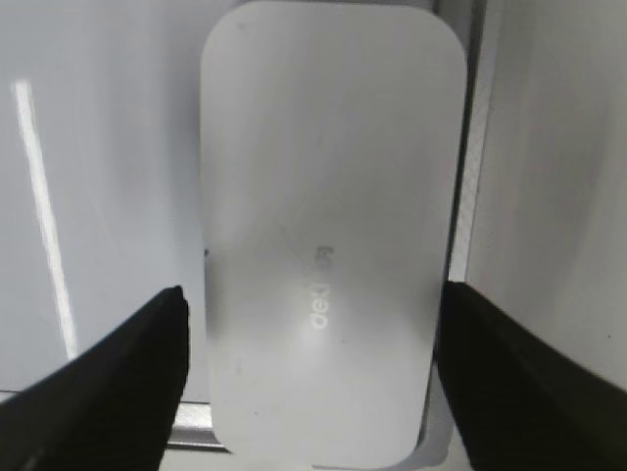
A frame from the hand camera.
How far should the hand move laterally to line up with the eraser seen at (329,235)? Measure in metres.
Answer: right 0.005 m
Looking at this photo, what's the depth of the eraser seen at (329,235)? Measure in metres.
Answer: 0.125 m
